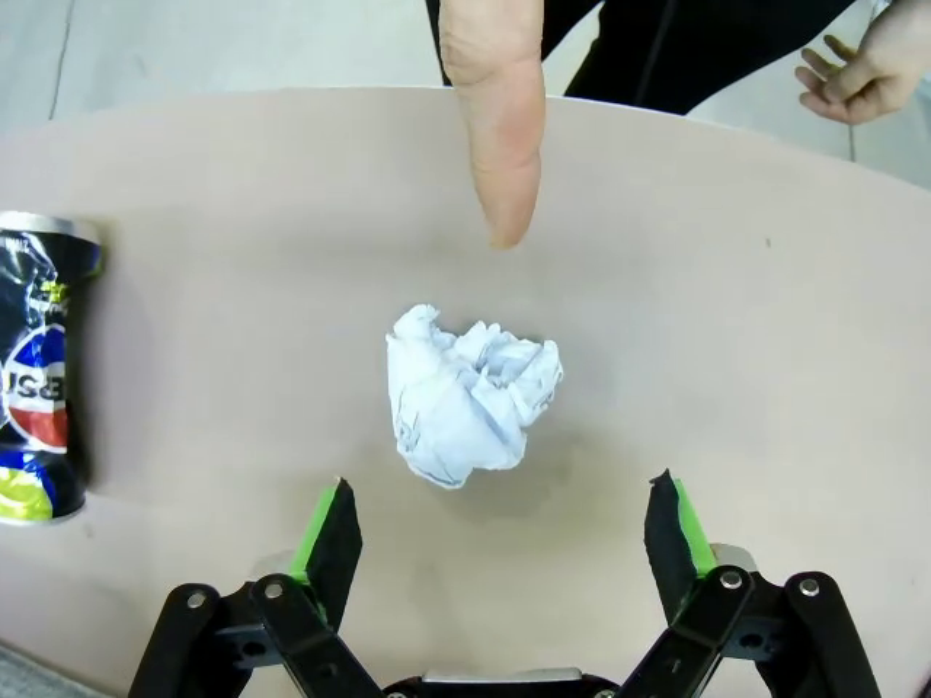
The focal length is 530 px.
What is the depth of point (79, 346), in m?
0.176
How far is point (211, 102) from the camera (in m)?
0.174
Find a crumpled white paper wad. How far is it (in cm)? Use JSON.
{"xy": [469, 396], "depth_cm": 16.0}
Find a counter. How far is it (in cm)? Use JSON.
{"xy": [757, 320], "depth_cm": 18.3}
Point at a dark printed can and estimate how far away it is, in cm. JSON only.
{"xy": [37, 365], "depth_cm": 13.9}
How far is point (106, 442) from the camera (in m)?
0.178
